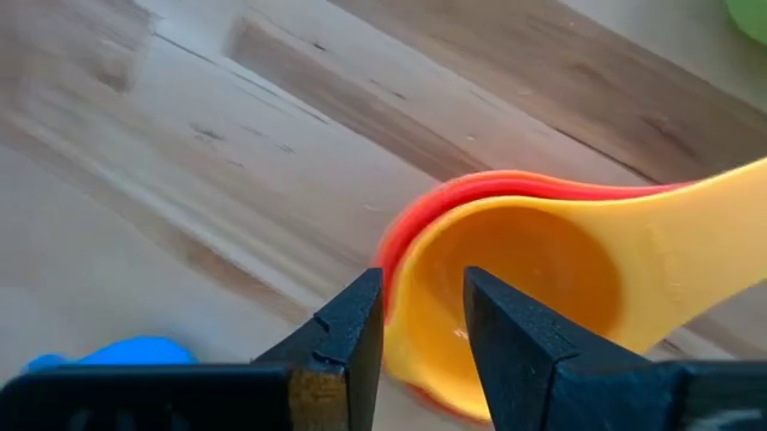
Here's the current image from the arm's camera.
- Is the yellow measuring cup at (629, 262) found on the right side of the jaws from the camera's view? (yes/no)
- yes
